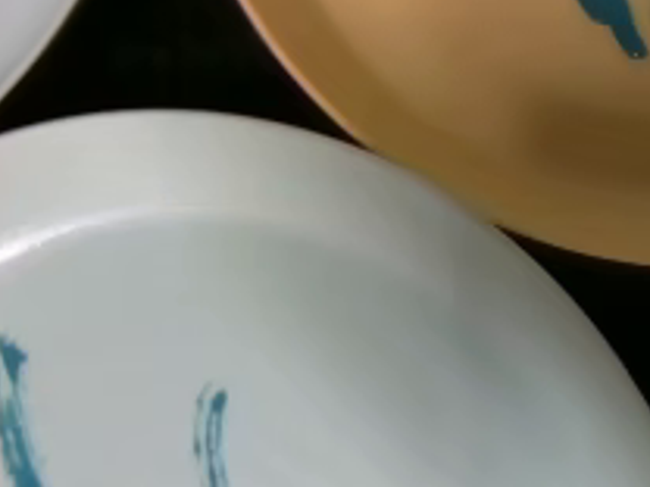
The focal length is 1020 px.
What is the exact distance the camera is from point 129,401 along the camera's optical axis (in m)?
0.188

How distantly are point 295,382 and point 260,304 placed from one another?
15mm

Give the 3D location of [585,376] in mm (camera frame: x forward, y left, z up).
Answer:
(155, -41, -21)

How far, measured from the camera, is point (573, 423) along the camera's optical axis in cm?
16.0

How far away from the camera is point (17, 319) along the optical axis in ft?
0.636

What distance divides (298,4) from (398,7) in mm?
17

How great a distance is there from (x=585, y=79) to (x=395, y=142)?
0.034 m

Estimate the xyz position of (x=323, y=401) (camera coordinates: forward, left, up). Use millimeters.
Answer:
(178, 0, -27)

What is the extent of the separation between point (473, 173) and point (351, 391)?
4.4 centimetres

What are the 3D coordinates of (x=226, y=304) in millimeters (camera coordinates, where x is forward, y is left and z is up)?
(184, 16, -11)

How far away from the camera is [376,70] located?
6.75 inches

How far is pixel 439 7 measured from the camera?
17.3 cm

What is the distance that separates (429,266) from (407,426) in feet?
0.093

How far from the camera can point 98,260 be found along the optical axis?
0.625ft

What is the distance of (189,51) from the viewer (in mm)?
196

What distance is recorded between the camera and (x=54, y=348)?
0.192m

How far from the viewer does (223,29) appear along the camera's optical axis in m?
0.194

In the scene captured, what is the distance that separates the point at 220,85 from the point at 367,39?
0.108 ft
